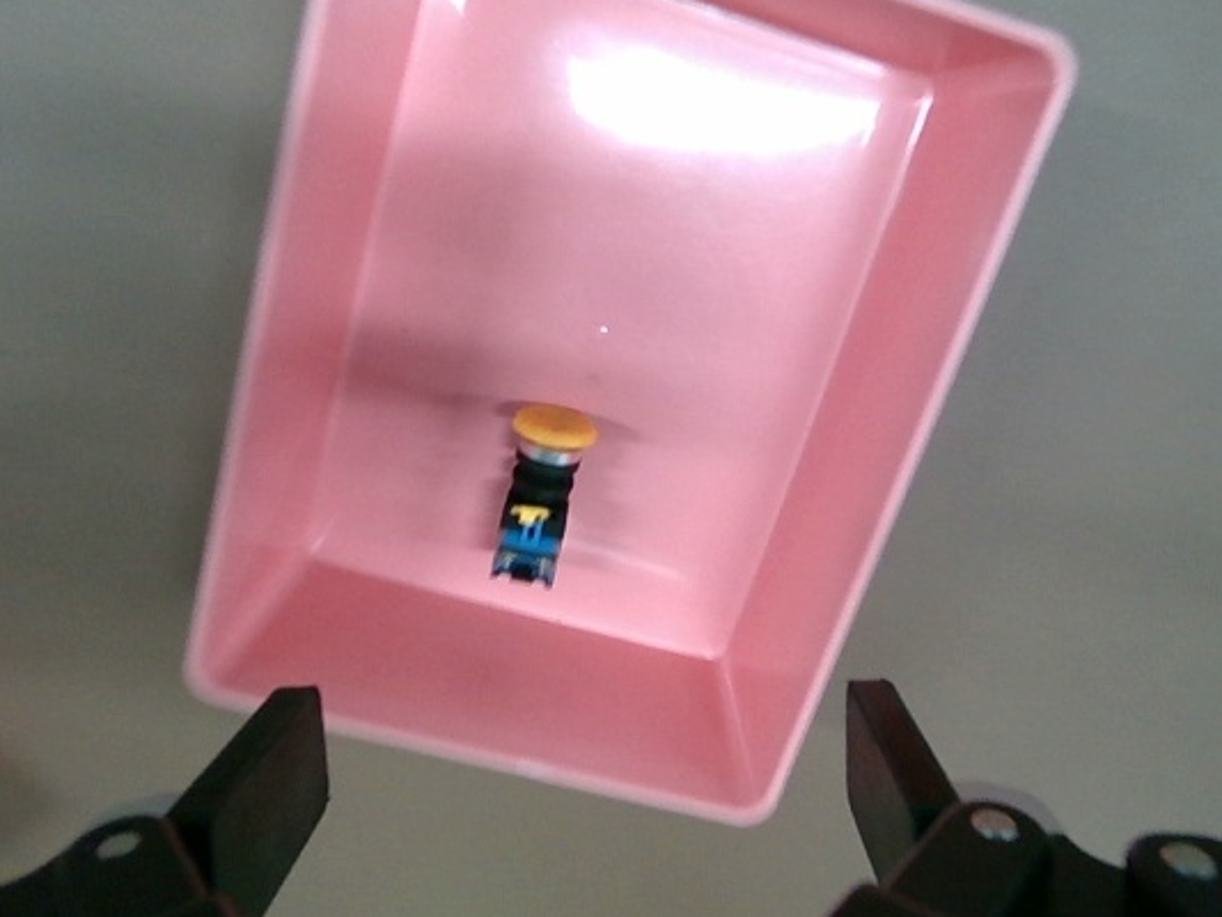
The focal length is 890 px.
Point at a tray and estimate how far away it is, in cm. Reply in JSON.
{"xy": [310, 260], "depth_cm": 33.9}
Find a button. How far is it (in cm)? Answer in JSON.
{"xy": [544, 500], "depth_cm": 39.3}
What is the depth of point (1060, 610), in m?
0.455
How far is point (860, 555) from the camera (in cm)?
34.1
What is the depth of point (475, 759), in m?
0.358
